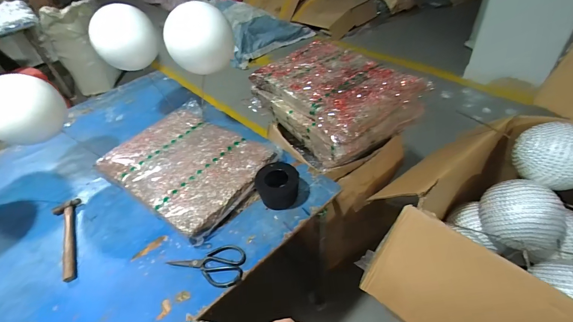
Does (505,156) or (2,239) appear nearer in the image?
(2,239)

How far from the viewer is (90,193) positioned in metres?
0.966

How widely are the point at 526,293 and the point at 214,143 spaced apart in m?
0.896

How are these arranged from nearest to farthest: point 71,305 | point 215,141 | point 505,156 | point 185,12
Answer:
point 71,305, point 185,12, point 215,141, point 505,156

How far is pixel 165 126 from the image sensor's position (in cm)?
109.4

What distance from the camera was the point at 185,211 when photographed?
2.561ft

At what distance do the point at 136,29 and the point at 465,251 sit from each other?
1103mm

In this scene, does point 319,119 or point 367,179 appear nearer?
point 319,119

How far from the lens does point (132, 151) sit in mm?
1006

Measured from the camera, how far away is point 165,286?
27.37 inches

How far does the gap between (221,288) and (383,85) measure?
2.535 feet

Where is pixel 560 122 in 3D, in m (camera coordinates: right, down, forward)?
(0.862, -0.122, 0.948)

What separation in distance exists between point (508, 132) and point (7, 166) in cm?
192.0

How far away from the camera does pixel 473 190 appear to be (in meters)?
1.314

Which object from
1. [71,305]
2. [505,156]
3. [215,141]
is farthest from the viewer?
[505,156]

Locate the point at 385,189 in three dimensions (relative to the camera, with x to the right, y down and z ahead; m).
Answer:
(0.354, 0.102, 1.077)

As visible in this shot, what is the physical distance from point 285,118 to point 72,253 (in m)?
0.749

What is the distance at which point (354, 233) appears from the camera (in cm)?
134.7

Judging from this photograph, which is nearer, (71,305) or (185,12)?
(71,305)

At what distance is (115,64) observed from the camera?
97.7 cm

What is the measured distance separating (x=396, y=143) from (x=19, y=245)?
1213 millimetres

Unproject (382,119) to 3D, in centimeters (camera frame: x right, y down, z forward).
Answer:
(29.6, -12.9, 93.2)

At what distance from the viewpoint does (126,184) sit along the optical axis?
0.891 m
